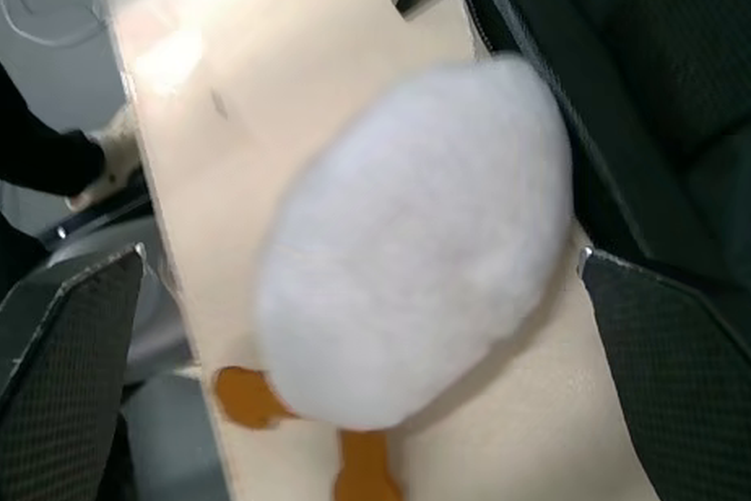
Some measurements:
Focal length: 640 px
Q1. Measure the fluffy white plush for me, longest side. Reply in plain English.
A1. Estimated 8.1 cm.

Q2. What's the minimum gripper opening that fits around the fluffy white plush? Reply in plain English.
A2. I'd estimate 5.5 cm.

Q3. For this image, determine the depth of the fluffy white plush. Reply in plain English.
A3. Somewhere near 12.7 cm.

